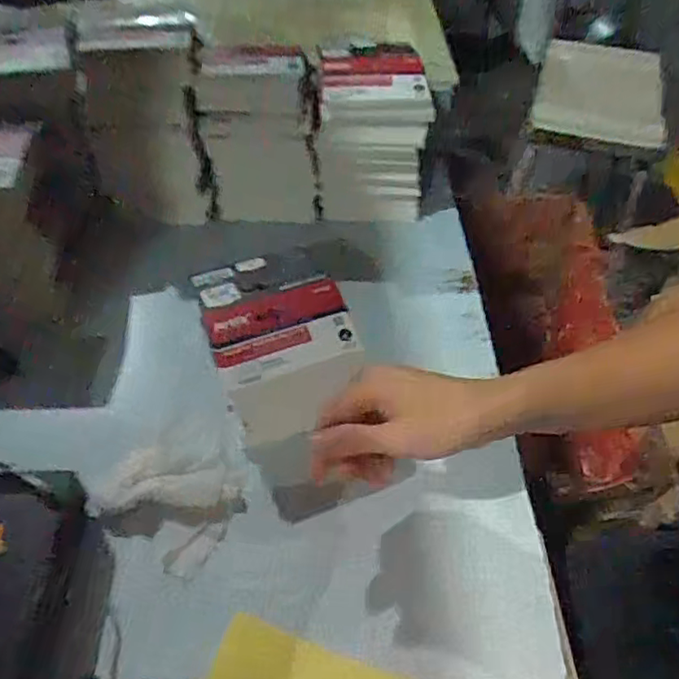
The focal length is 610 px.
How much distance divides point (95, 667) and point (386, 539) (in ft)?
0.644

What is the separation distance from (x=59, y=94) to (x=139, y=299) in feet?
0.643

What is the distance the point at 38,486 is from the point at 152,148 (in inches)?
13.23

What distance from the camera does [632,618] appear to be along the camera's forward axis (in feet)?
1.250

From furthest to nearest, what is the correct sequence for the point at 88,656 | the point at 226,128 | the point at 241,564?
the point at 226,128, the point at 241,564, the point at 88,656

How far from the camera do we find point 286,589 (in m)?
0.400

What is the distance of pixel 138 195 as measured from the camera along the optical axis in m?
0.607

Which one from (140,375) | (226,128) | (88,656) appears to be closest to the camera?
(88,656)

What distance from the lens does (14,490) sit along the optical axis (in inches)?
15.17

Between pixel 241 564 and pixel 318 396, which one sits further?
pixel 318 396

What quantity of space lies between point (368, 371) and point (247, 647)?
185mm

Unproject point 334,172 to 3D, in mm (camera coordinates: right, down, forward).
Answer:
(-5, -168, 610)

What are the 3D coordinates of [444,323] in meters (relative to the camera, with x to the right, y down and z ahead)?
(0.097, -0.015, 0.561)

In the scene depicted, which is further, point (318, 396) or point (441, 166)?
point (441, 166)

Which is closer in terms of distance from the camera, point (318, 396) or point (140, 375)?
point (318, 396)

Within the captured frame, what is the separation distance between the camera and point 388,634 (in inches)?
15.12

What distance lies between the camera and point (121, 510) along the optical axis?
1.378ft

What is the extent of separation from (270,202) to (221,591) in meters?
0.378

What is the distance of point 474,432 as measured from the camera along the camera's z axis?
0.361 m

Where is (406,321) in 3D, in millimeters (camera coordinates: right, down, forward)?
(62, -17, 562)

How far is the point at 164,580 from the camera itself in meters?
0.400

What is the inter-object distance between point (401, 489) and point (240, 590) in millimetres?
131

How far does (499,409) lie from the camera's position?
36.0 centimetres
